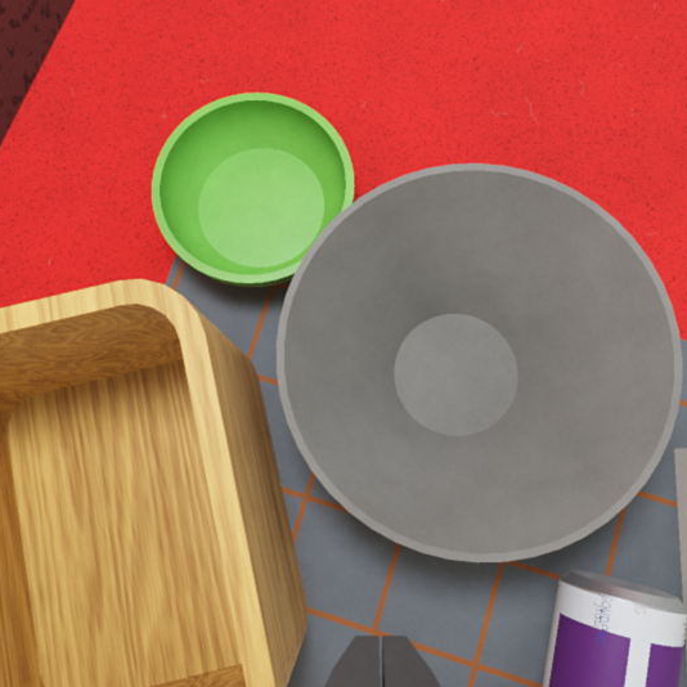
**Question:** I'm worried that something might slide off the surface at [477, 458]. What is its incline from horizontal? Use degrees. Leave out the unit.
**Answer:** 51

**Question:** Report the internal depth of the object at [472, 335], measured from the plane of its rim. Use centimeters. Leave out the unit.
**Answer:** 6.5

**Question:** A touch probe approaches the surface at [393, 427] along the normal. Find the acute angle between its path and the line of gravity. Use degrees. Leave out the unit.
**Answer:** 51

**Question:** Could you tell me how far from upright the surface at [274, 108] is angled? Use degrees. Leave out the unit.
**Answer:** 7

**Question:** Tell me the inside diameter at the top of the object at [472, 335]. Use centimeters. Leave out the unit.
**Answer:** 16.1

